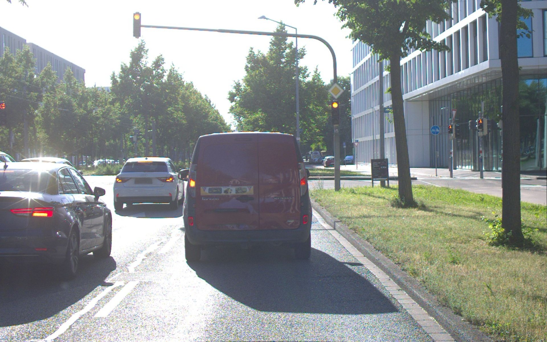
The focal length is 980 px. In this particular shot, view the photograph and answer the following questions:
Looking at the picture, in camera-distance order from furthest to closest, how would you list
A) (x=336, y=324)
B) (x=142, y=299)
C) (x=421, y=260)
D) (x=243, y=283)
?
(x=421, y=260)
(x=243, y=283)
(x=142, y=299)
(x=336, y=324)

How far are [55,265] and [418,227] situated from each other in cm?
834

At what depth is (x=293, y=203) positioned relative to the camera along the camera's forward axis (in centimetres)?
1293

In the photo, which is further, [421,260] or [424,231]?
[424,231]

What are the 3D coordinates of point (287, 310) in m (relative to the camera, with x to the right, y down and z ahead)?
(0.15, 1.37, 9.38)

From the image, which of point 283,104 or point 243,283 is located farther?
point 283,104

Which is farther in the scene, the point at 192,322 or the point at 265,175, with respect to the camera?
the point at 265,175

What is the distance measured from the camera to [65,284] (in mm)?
11218

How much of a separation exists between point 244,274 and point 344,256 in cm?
264

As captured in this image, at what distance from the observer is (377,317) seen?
8985 mm

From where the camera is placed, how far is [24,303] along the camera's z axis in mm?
10331

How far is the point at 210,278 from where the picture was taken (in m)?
12.0

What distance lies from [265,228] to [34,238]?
11.2 ft

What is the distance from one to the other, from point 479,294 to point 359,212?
12.8 meters

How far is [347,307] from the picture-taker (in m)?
9.63

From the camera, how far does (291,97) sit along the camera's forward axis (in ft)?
252

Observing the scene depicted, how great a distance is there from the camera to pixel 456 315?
852 cm

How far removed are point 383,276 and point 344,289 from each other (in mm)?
1073

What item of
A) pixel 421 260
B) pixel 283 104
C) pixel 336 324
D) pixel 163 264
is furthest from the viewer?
pixel 283 104

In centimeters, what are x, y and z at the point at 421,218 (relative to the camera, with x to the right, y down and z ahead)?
(308, 105, 2005)

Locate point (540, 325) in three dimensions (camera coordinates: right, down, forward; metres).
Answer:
(2.11, 1.23, 7.67)

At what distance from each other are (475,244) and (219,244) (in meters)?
4.34

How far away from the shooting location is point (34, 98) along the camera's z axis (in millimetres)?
79521
